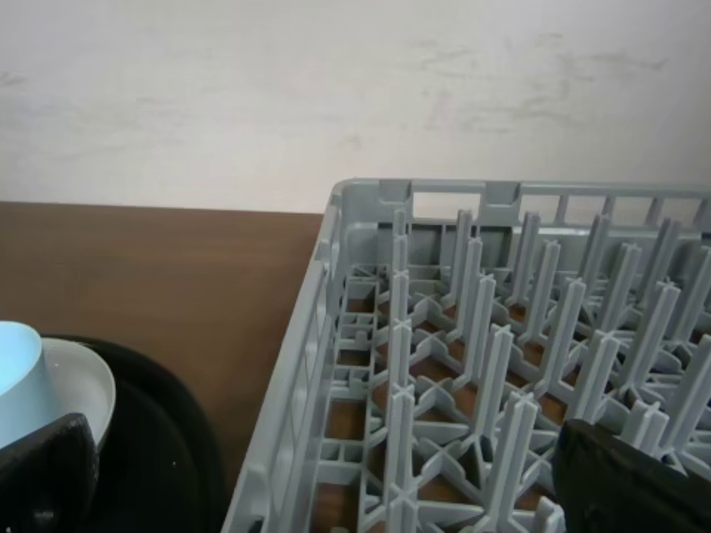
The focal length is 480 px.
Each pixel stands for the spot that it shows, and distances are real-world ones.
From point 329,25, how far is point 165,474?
474 millimetres

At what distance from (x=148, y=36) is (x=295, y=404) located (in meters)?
0.520

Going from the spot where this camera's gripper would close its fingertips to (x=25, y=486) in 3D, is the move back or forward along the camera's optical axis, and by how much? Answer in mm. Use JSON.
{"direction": "back", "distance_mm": 24}

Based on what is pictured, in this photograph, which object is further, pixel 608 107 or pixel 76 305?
pixel 608 107

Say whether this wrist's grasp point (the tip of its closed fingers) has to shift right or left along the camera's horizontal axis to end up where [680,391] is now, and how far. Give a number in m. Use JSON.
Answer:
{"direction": "right", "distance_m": 0.185}

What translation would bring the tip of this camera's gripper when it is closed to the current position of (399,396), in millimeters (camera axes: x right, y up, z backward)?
(27, -25, -129)

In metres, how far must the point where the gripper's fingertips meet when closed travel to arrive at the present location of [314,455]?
0.192

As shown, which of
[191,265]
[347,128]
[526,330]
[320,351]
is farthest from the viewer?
[347,128]

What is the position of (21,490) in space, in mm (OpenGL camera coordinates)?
(-51, -34, -69)

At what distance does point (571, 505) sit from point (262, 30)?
565 millimetres

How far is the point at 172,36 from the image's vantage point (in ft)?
1.804

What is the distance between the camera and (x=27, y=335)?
250mm

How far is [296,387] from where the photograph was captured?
225 millimetres

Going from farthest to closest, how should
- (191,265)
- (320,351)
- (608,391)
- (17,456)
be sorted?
1. (191,265)
2. (608,391)
3. (320,351)
4. (17,456)

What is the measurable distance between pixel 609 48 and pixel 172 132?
0.513m

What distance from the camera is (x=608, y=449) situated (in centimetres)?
8.2

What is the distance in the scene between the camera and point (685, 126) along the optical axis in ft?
1.806

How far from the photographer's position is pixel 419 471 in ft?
0.916

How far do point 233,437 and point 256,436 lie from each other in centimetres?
14.4

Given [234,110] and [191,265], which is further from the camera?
[234,110]

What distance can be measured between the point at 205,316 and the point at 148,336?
52 millimetres

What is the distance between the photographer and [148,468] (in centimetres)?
28.4

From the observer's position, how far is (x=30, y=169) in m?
0.651

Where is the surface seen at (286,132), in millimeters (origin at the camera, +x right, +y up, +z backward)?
(-87, 167, -594)

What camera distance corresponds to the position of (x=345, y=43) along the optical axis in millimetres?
538

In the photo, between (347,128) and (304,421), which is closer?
(304,421)

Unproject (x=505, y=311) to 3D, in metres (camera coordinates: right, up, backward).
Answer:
(0.127, -0.038, -0.418)
